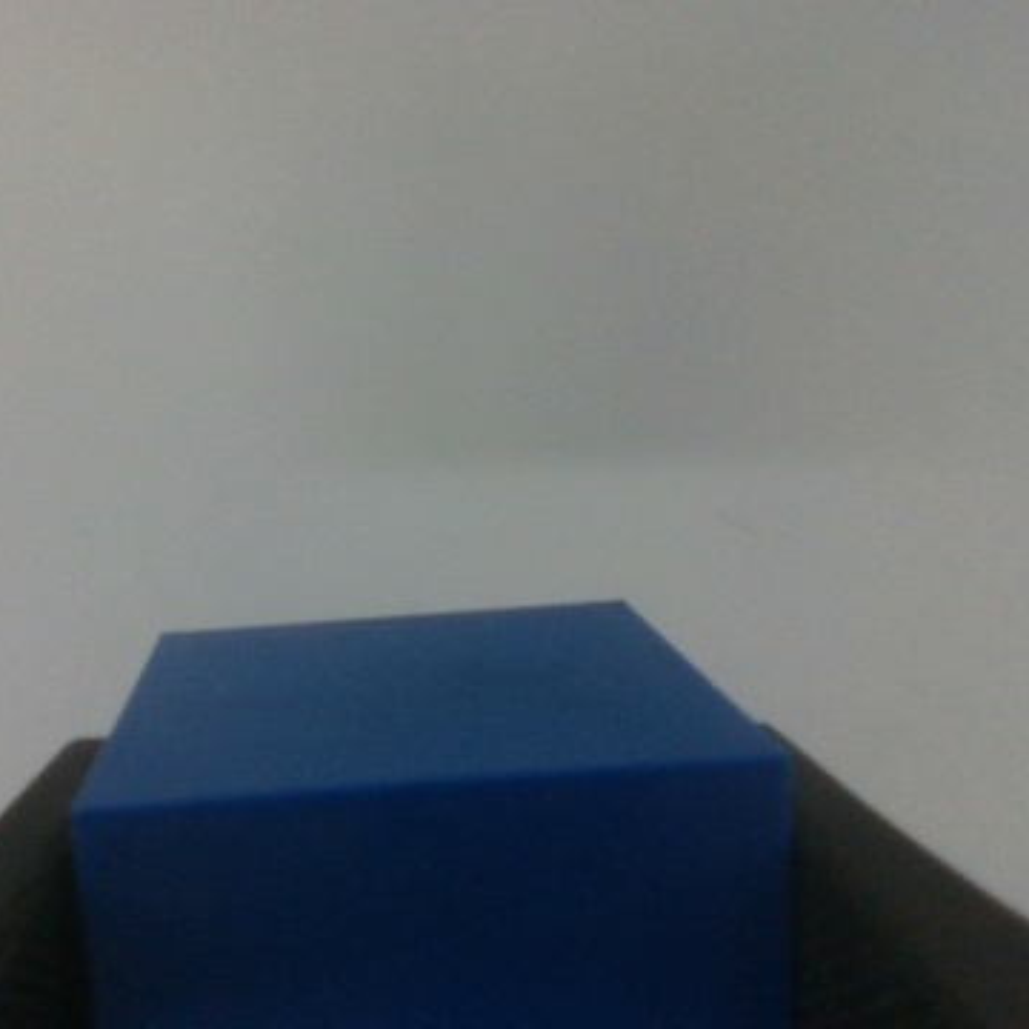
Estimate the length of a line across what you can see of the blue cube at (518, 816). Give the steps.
Physical size ≈ 5.6 cm
Opposite edges: (72, 816), (787, 816)
Size in pixels = 787 - 72 = 715 px
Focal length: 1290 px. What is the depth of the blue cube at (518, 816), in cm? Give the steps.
Depth = focal length × physical size / size in pixels = 1290 × 5.6 / 715 = 10.1 cm
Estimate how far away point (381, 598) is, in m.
0.212
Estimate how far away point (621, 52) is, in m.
0.211
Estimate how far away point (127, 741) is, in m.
0.124
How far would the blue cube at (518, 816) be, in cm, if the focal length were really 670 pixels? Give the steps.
Depth = focal length × physical size / size in pixels = 670 × 5.6 / 715 = 5.2 cm
